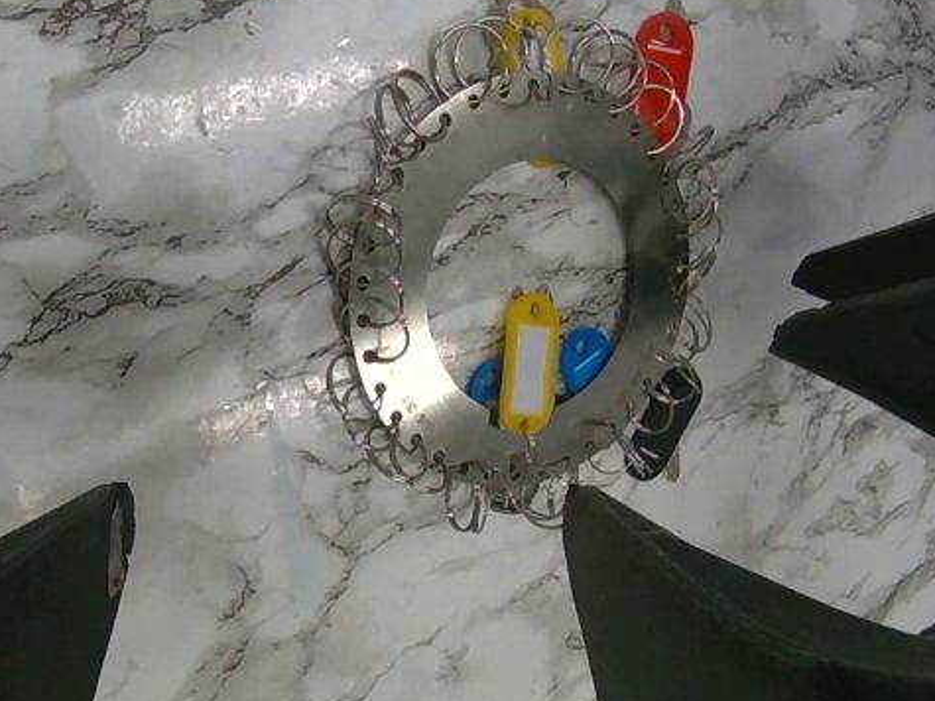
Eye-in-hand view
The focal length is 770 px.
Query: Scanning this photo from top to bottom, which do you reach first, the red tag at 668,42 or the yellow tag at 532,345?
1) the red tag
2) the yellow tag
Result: 1
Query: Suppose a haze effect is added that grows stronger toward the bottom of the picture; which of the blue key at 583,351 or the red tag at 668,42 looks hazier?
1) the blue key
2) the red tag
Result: 1
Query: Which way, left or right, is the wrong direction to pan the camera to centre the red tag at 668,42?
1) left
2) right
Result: 1
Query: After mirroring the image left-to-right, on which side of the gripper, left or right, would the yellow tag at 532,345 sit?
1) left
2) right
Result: 1
